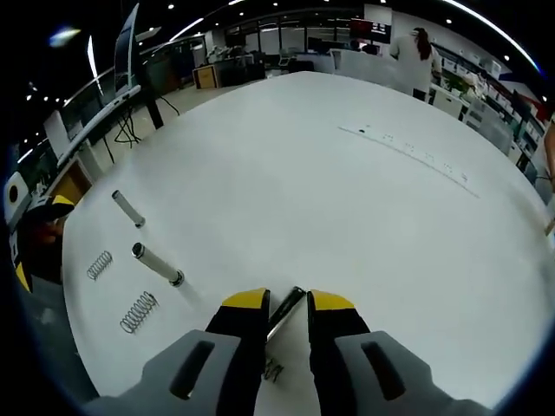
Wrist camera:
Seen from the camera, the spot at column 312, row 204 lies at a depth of 0.189 m.
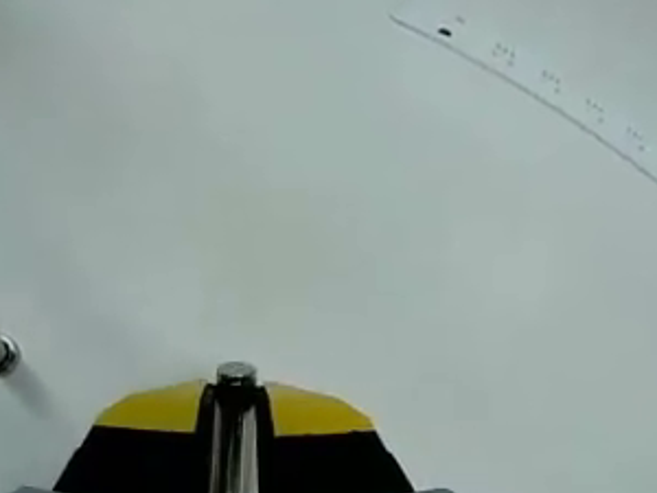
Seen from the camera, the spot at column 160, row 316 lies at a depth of 0.171 m.
